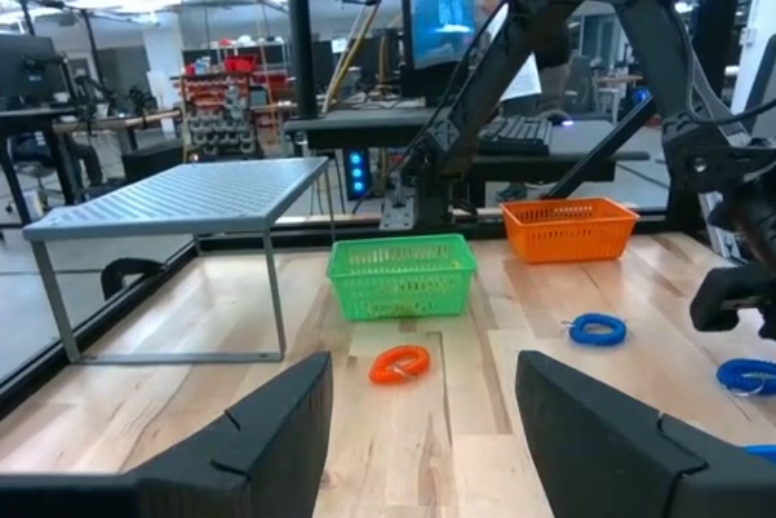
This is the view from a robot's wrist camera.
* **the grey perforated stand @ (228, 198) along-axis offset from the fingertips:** 38.1 centimeters
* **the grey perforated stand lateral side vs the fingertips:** left
